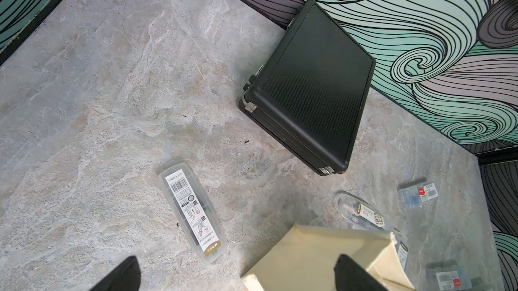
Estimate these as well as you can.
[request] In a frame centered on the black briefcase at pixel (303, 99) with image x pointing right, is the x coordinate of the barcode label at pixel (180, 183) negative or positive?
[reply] negative
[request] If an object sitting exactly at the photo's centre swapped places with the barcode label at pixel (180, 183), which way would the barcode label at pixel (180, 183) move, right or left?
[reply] right
